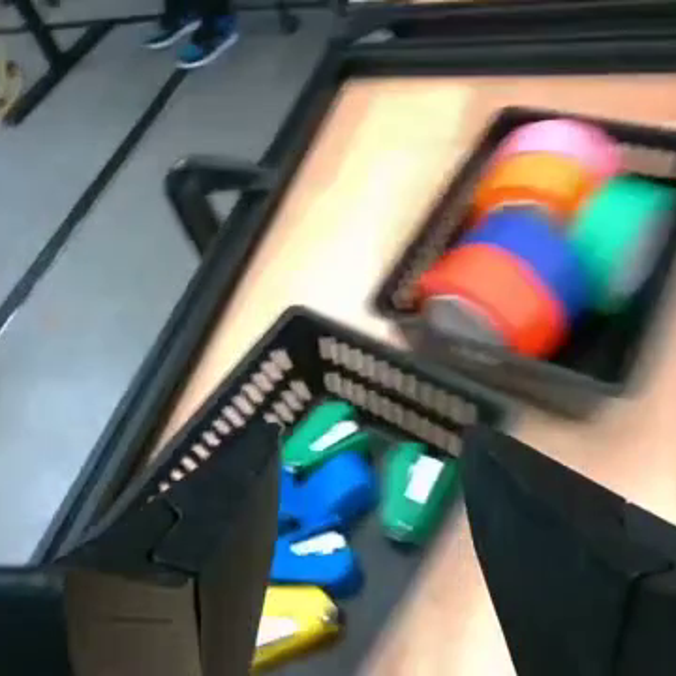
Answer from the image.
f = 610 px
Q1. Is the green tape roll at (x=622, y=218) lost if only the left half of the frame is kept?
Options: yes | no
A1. yes

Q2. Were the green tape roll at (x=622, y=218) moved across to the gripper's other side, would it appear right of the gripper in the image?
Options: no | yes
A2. no

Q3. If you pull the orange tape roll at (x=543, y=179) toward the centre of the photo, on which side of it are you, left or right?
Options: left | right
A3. left

